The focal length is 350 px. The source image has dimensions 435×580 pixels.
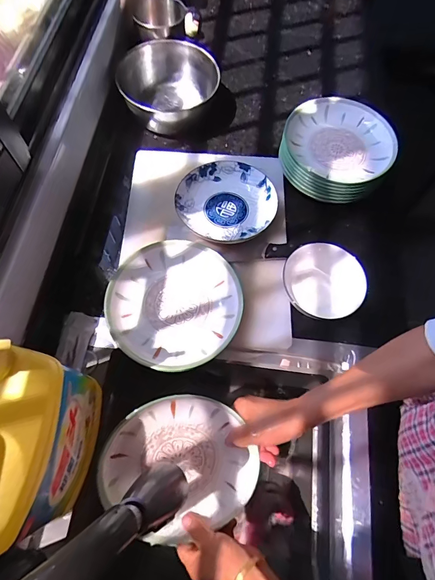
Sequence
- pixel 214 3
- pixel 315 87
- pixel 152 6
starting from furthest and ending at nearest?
pixel 214 3 > pixel 315 87 > pixel 152 6

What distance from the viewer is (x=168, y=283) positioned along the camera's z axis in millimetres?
563

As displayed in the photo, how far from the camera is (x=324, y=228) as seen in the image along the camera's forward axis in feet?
2.209

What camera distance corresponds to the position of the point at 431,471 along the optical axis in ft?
1.027

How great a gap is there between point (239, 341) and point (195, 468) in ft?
0.641

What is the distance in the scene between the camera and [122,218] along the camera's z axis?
26.88 inches

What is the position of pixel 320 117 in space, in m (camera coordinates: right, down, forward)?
(0.203, -0.339, 0.680)

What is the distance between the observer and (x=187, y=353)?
1.689ft

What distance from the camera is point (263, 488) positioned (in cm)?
64.6

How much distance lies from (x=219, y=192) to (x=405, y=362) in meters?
0.428

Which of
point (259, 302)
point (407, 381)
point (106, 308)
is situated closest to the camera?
point (407, 381)

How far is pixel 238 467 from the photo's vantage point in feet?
1.590

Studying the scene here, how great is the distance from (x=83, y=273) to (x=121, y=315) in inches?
4.68

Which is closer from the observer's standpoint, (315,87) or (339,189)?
(339,189)

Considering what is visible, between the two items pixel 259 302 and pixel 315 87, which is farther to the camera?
pixel 315 87

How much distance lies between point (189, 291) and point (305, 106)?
1.409ft

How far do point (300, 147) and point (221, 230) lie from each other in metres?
0.228

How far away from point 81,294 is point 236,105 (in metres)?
0.546

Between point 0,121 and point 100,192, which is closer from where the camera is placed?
point 0,121

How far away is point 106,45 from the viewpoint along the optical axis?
66.1 centimetres

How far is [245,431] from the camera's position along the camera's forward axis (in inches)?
17.26

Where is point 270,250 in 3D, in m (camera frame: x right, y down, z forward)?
(0.091, -0.068, 0.598)

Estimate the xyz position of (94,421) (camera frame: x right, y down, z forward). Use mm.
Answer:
(-165, 175, 463)
